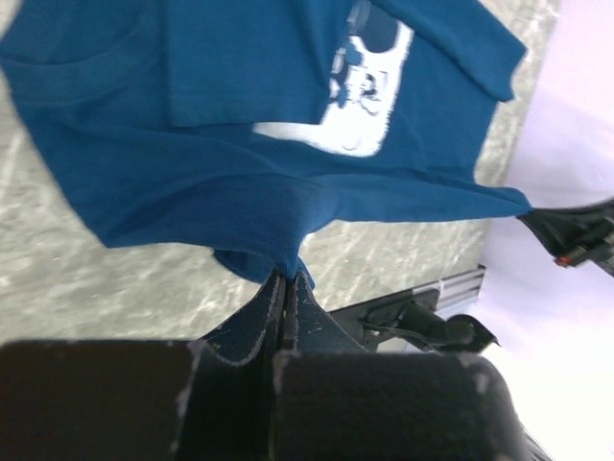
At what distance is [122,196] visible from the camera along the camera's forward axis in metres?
0.283

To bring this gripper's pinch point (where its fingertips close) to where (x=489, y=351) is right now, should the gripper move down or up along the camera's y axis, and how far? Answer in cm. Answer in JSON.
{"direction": "down", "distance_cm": 14.8}

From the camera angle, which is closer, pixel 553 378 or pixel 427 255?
pixel 427 255

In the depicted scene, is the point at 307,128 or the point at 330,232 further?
the point at 330,232

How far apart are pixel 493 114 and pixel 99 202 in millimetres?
594

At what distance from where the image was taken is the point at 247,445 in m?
0.062

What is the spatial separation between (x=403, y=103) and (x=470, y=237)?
36.9 centimetres

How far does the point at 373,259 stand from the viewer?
0.543m

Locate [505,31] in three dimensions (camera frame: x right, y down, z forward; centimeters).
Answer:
(29.1, -29.3, 54.1)

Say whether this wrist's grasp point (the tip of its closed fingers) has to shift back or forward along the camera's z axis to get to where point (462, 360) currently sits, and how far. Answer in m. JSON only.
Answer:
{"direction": "back", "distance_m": 0.116}

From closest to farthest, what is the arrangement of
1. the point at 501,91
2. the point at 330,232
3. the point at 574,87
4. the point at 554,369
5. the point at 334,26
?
the point at 334,26 → the point at 330,232 → the point at 501,91 → the point at 574,87 → the point at 554,369

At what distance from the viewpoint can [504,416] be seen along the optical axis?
30mm

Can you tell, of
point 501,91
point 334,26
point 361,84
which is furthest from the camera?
point 501,91

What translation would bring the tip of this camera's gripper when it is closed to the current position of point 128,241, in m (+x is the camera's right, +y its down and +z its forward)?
(-0.128, -0.011, 0.132)

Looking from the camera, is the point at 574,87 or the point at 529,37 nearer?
the point at 529,37

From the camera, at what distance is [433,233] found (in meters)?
0.625

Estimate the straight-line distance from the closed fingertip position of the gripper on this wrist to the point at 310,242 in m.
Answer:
0.298

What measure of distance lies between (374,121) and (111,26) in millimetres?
285

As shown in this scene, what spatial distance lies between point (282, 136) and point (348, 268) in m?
0.218

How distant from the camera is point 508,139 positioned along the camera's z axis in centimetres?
68.9

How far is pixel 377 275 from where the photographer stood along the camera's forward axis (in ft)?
1.840

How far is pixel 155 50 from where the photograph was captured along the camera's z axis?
0.271 metres

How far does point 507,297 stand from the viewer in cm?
78.9

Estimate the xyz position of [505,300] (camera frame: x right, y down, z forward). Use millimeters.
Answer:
(425, 143, 793)

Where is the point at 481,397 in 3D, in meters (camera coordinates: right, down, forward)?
(0.015, 0.014, 0.031)

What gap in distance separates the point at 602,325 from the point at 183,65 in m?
0.784

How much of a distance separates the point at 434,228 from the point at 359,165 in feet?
0.779
